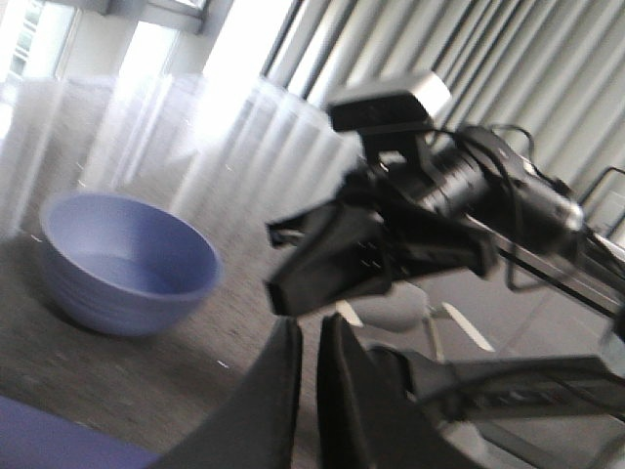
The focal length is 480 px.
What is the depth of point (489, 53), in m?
2.310
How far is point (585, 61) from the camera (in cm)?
225.3
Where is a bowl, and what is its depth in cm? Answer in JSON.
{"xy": [127, 268], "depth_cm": 44.9}
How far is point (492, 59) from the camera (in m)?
2.309
